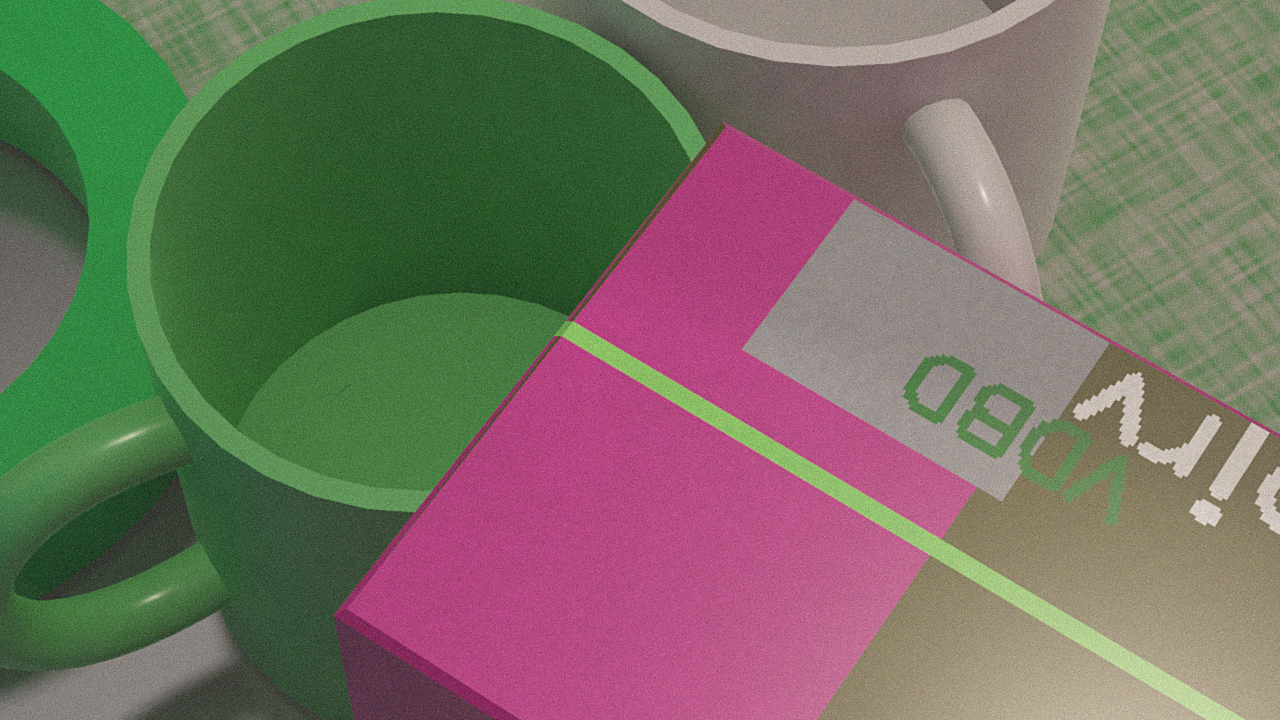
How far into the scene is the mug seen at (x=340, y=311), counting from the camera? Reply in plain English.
The mug seen at (x=340, y=311) appears at a camera distance of 17.9 in.
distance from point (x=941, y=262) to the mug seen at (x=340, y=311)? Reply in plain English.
The distance separating point (x=941, y=262) and the mug seen at (x=340, y=311) is roughly 8.9 in.
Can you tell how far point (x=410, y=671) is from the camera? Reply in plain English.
Looking through the camera, point (x=410, y=671) is about 8.9 in away.
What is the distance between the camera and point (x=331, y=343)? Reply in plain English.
The estimated depth of point (x=331, y=343) from the camera is 17.9 in.
